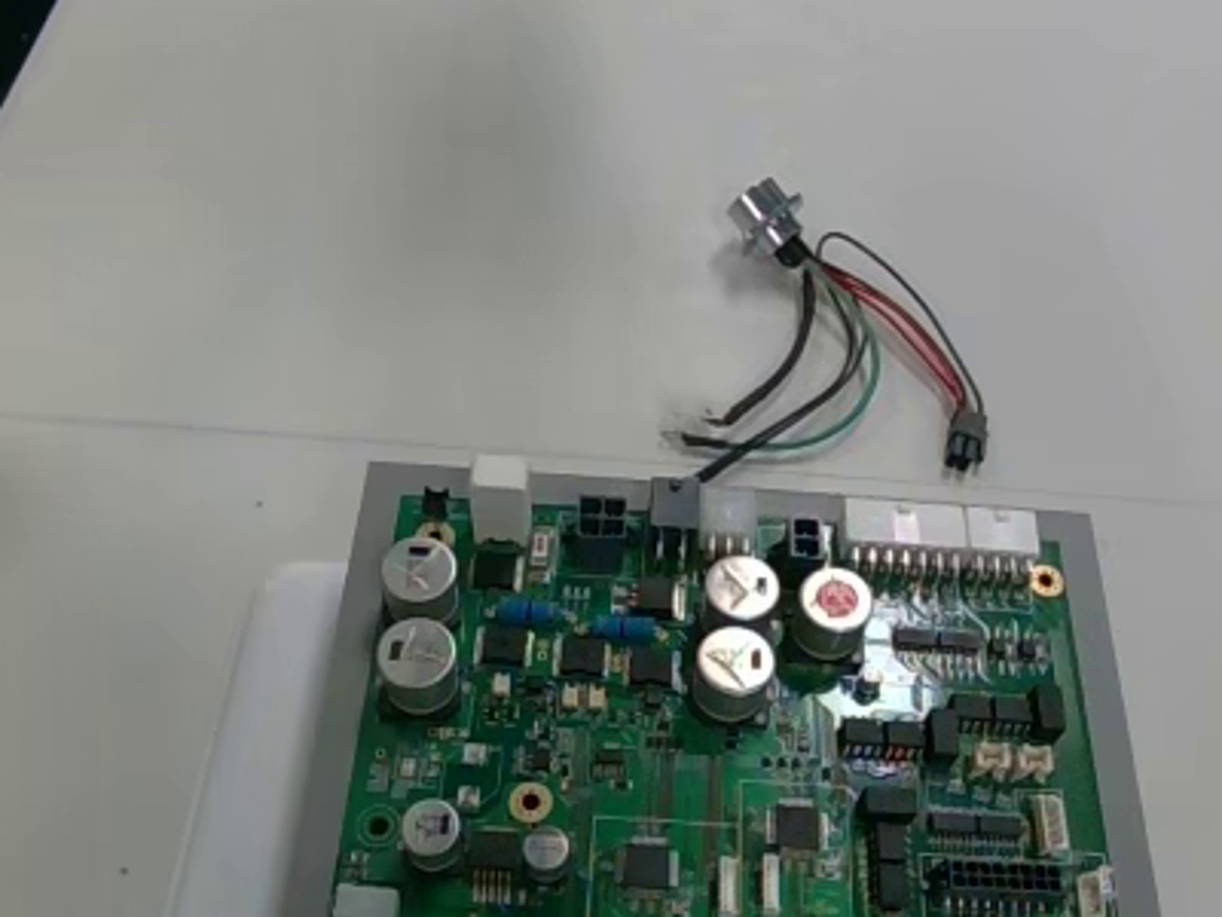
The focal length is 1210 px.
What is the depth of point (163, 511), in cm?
47.2
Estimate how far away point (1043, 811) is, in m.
0.268
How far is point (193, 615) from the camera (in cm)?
44.7
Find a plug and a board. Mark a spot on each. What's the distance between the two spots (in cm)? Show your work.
Plug: at (969, 435), depth: about 51.5 cm
Board: at (823, 884), depth: about 26.2 cm
Gap across the image: about 16.9 cm
Depth gap = 51.5 - 26.2 = 25.3 cm
Distance = sqrt(gap across the image^2 + depth gap^2) = sqrt(16.9^2 + 25.3^2) = 30.4 cm
